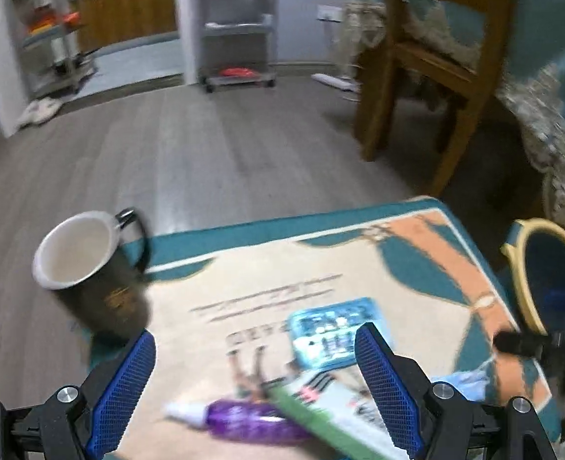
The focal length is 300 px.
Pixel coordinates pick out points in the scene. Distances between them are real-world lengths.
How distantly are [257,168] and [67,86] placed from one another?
1705mm

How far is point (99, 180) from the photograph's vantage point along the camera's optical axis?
83.1 cm

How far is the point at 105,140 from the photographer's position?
1.013m

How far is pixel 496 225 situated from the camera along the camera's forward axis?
793mm

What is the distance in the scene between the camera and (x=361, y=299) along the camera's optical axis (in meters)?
0.317

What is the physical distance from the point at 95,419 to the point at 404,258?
37.2 cm

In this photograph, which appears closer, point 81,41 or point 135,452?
point 135,452

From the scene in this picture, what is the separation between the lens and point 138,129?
42.03 inches

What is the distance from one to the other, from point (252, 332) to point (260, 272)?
7.4cm

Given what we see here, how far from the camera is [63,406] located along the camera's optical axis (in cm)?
5.5

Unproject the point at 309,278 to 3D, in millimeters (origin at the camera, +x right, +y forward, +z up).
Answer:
(31, 339, -54)

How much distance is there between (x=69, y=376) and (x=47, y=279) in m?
0.393

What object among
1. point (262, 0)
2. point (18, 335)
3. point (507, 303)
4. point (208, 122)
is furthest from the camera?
point (262, 0)

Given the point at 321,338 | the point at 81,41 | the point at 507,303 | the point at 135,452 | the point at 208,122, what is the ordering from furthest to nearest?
the point at 81,41
the point at 208,122
the point at 507,303
the point at 321,338
the point at 135,452

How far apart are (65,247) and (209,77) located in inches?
53.00

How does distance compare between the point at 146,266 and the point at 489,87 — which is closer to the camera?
the point at 146,266

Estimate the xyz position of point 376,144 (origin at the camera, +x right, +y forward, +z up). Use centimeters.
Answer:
(30.5, 92.3, 27.5)

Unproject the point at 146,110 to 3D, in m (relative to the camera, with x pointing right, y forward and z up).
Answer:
(-0.597, 1.199, 0.548)

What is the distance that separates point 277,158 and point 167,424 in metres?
0.824

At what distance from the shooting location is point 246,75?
4.418 feet

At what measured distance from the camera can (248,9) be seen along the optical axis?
1.206 m

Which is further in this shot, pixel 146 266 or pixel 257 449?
pixel 146 266

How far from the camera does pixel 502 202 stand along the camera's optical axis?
0.852m
